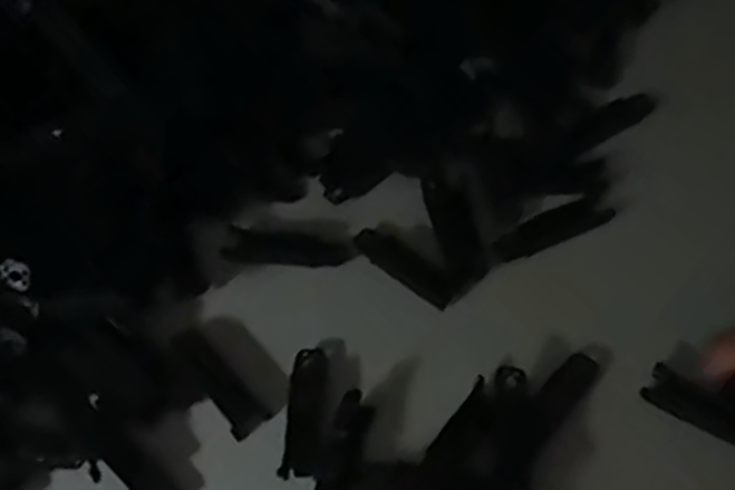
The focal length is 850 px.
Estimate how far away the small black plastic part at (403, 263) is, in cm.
43.1
